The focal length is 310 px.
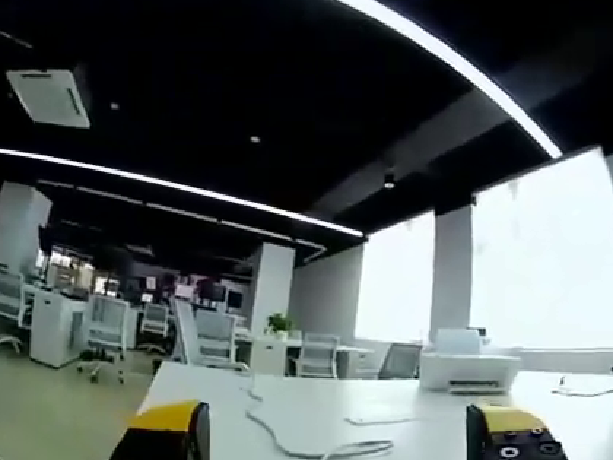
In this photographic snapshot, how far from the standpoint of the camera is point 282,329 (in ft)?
12.464

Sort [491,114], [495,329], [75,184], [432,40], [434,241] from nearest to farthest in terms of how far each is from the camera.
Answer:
[432,40] < [491,114] < [495,329] < [434,241] < [75,184]

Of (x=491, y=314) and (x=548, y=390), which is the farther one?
(x=491, y=314)

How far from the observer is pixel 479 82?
1637 mm

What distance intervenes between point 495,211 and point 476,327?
130.9 centimetres

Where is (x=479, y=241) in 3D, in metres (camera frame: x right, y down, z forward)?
(1.938, 0.093, 3.064)

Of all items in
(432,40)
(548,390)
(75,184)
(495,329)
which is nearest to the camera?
(548,390)

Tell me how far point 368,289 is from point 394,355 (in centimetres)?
212.0

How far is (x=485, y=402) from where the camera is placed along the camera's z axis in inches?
31.14

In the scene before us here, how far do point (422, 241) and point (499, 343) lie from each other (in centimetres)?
187.2

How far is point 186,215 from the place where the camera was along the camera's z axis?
18.097 ft

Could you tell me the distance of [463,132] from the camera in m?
2.568

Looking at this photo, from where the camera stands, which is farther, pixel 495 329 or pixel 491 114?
pixel 495 329

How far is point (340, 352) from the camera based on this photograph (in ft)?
11.555

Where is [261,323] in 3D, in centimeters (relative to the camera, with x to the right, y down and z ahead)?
(-88.4, 179.1, 572.3)

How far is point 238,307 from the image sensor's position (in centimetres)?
603.4

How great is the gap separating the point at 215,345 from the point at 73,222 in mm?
4337

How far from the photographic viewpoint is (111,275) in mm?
3510

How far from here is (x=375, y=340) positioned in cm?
431.2

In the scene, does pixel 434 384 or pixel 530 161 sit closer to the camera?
pixel 434 384

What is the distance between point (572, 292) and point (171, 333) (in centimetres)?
566.3

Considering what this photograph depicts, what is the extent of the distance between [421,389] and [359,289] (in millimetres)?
4055

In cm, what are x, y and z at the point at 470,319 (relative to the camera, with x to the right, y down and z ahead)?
(177.2, 93.6, 287.4)
